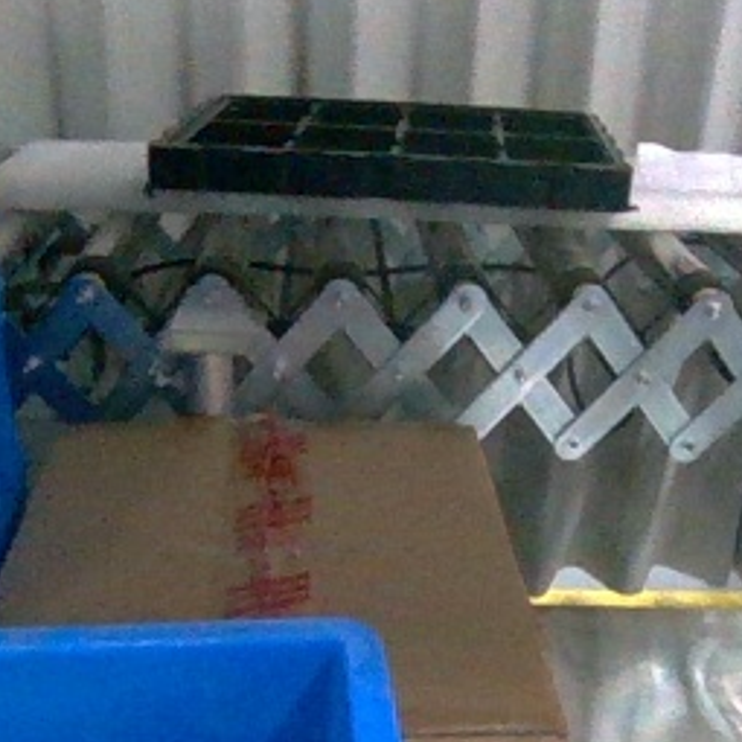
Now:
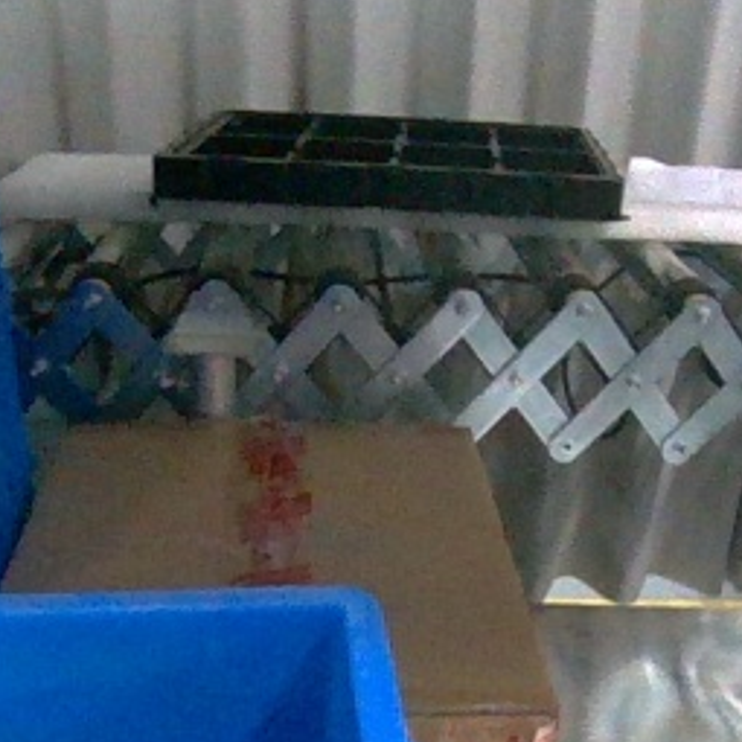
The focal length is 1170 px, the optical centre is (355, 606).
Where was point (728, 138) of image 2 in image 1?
[738, 122]
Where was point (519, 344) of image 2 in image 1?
[524, 340]
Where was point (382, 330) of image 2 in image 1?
[384, 325]
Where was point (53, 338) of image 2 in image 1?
[46, 334]
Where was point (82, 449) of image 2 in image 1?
[77, 451]
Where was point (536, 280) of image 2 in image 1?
[541, 271]
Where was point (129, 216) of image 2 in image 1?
[124, 206]
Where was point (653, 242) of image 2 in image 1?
[661, 232]
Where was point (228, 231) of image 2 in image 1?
[226, 221]
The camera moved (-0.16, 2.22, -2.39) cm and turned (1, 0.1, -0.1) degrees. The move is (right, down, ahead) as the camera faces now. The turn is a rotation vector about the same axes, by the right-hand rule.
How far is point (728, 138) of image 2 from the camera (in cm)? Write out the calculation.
Same point in image 1: (738, 122)
Lens distortion: small
Corrected for the turn = (738, 122) rotated by (-1, -0.1, 0.1) degrees = (734, 147)
Disparity in y = 147 − 138 = 9 px, too small to triangulate
Depth by eye ≈ 161.0 cm
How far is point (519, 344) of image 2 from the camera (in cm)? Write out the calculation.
Same point in image 1: (524, 340)
Lens distortion: small
Corrected for the turn = (524, 340) rotated by (-1, -0.1, 0.1) degrees = (522, 362)
Disparity in y = 362 − 344 = 18 px
Pixels from centre = 362 − 606 = -244 px
Depth = (focal length × move down − pixels from centre × move ahead) ÷ disparity = (1170 × 2.22 − (-244) × (-2.39)) ÷ 18 = (2597.4 − 583.16) ÷ 18 = 2014.24 ÷ 18 = 111.9 cm
